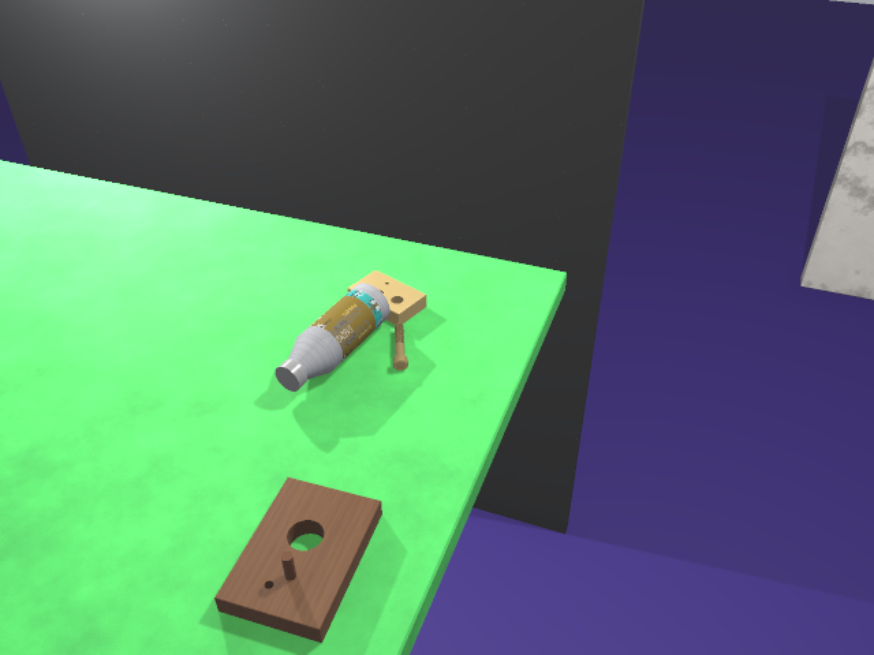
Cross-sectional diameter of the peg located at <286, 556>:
9 millimetres
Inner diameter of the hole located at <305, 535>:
30 millimetres
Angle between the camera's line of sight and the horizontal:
39°
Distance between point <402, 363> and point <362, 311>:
69 millimetres
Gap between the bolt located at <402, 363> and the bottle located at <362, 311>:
12 millimetres
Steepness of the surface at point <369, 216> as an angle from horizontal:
90°
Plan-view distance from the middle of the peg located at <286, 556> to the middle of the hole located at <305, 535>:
39 millimetres
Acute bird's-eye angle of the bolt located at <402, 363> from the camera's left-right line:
87°
